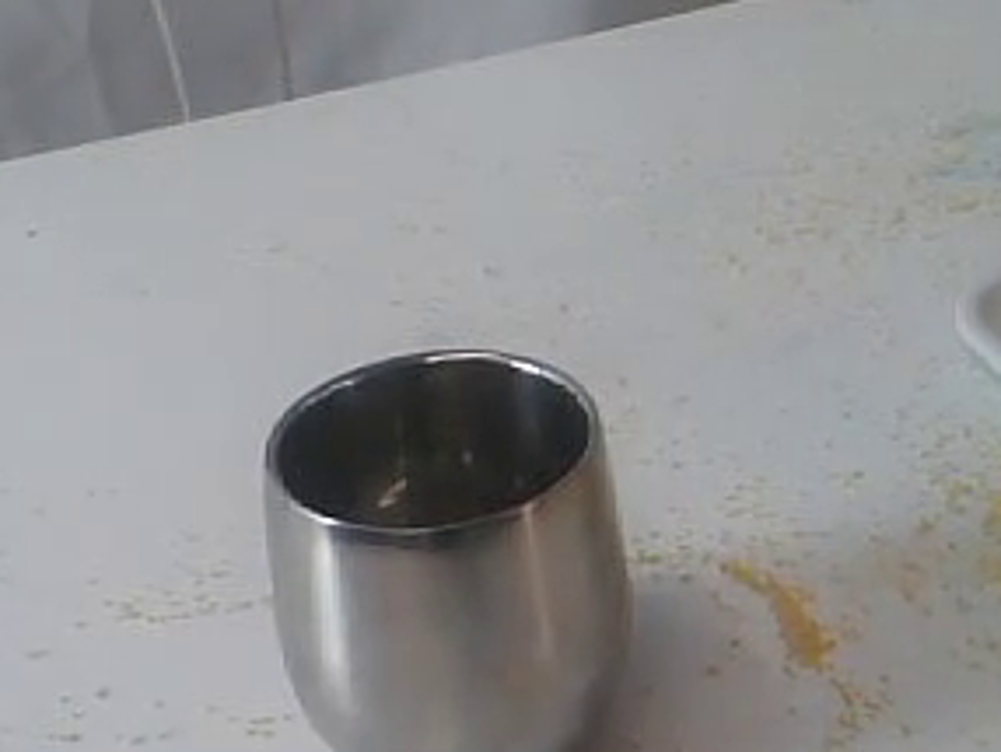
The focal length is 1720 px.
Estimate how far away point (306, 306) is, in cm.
54.5
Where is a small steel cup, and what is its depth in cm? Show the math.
Position in the image: (386, 452)
Edge pixels: (274, 606), (622, 545)
Size in the image = √((622 - 274)² + (606 - 545)²) = 353 px
Physical size ≈ 6.8 cm
Depth = focal length × physical size / size in the image = 1720 × 6.8 / 353 = 33.1 cm
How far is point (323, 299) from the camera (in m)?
0.546
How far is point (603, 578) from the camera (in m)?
0.331
